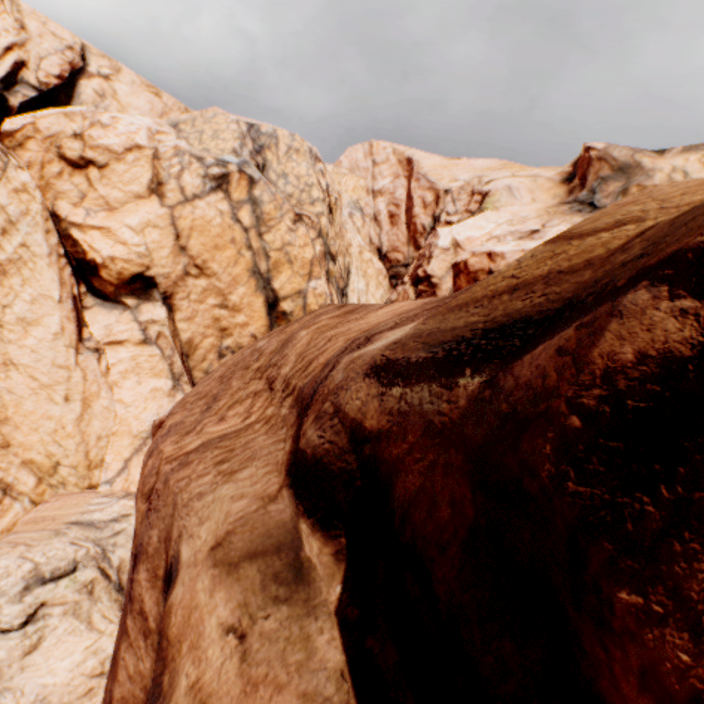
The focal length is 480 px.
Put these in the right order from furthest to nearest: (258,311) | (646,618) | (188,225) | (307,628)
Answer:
(258,311)
(188,225)
(307,628)
(646,618)

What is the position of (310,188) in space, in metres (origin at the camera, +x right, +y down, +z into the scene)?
(-2.93, -11.27, 32.95)

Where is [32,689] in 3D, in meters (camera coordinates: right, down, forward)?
(-8.90, 9.37, 12.78)

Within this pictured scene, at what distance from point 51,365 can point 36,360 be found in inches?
22.5

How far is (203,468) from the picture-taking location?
5627 mm

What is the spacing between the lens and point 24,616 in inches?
517

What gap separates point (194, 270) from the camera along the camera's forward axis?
1044 inches

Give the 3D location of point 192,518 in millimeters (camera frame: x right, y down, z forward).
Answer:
(-1703, 1772, 4985)

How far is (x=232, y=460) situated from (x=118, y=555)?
13162 mm

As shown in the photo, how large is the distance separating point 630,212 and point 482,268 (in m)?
25.2

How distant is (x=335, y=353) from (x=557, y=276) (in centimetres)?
316

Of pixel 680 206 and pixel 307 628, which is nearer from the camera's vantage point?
pixel 680 206

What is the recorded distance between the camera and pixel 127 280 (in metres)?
24.2

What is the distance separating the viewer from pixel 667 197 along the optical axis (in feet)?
9.34

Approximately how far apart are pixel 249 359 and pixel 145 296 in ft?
65.9

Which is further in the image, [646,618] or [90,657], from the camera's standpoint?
[90,657]

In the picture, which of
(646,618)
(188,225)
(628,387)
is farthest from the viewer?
(188,225)

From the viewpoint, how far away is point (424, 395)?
3041 millimetres

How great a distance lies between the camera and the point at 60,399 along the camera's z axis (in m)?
19.8

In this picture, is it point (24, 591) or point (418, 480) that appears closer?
point (418, 480)

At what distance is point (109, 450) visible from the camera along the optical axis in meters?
21.2

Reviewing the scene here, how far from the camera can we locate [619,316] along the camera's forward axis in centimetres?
156

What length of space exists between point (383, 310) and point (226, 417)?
2675 mm
